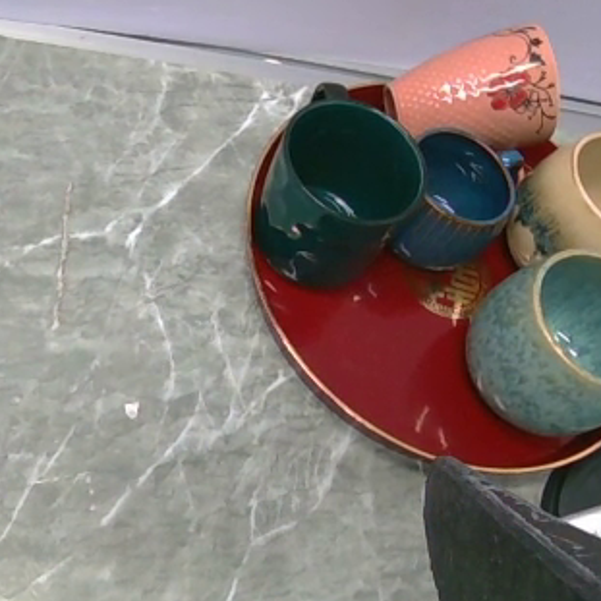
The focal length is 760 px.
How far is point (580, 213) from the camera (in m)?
0.47
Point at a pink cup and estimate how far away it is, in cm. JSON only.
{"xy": [491, 85], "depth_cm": 49.6}
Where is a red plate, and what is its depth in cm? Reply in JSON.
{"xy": [375, 344], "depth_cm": 48.9}
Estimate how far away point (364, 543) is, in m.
0.44
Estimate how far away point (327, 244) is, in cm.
44.5
